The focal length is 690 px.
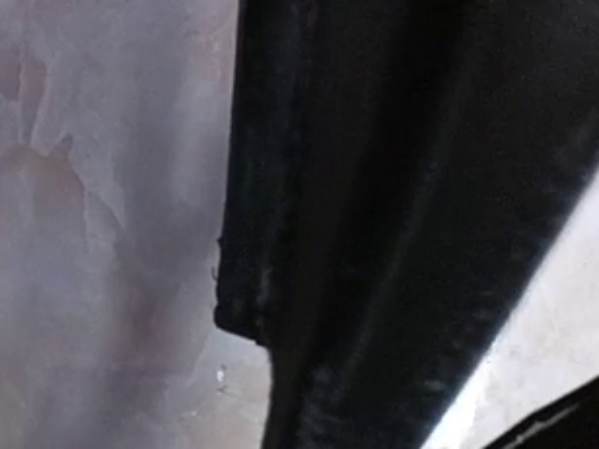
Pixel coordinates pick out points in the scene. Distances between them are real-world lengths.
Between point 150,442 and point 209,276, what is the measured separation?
0.134 ft

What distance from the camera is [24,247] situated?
153mm

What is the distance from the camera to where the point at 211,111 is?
161 millimetres

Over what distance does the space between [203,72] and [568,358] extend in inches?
4.54

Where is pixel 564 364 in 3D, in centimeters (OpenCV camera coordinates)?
(6.8, 3.5, 16.4)

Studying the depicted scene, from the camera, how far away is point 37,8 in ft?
0.522

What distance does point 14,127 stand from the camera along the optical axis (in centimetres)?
15.6

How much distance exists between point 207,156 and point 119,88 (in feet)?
0.089

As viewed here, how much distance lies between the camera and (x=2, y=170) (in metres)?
0.154

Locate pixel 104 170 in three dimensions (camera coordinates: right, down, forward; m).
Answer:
(-0.046, -0.013, 0.157)

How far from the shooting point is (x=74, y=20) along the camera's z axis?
0.160 metres

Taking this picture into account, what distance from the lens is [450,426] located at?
0.522ft

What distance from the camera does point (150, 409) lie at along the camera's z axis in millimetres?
152

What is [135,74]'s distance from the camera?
0.160 metres

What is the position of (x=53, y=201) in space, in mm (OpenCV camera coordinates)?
(-58, -6, 155)
